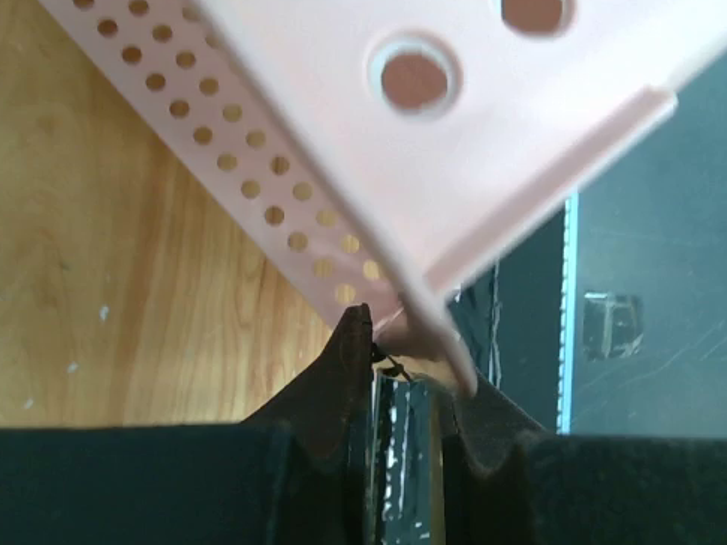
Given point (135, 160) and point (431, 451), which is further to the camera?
point (431, 451)

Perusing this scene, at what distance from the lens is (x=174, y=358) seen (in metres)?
0.280

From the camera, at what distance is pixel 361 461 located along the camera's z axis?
8.5 cm

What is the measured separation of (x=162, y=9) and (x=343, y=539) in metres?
0.255

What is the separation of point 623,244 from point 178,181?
29.3cm

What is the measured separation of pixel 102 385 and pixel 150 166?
0.101 m

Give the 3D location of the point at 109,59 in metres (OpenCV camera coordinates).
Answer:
(-0.111, -0.094, 0.261)

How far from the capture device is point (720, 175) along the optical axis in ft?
1.463

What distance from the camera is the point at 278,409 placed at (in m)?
0.088

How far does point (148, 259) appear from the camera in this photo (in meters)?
0.277

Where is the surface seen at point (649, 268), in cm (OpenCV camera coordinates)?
(20.7, -0.3, 40.7)

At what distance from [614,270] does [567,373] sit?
81mm

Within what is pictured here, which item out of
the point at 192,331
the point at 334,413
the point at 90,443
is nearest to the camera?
the point at 90,443

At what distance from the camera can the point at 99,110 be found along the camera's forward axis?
0.272 metres

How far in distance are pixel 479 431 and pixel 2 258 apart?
245mm

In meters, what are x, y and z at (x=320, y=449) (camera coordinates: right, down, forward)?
(-0.005, 0.021, 0.070)

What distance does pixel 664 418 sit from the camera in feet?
1.326

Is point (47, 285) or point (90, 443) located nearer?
point (90, 443)

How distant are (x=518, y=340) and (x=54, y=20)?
294mm

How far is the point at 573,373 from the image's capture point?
37.3cm

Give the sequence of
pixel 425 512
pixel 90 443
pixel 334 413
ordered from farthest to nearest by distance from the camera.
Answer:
pixel 425 512 → pixel 334 413 → pixel 90 443

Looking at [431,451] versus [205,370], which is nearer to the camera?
[205,370]

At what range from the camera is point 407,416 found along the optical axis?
1.073 feet
